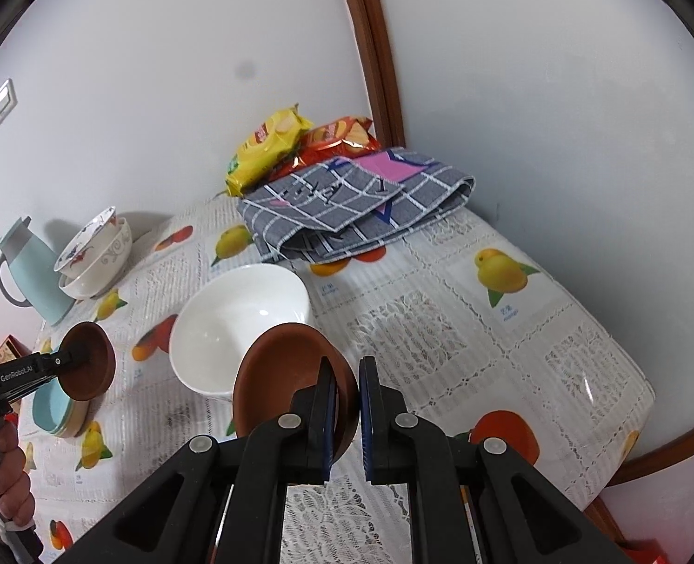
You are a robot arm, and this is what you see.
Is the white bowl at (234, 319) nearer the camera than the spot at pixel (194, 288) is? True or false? True.
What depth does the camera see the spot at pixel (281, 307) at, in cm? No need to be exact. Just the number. 24
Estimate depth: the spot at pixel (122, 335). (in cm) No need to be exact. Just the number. 30
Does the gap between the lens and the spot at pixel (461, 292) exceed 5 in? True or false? True.
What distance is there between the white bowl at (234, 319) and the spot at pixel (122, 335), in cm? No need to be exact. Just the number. 21
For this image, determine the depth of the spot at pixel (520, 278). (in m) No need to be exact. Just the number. 0.24
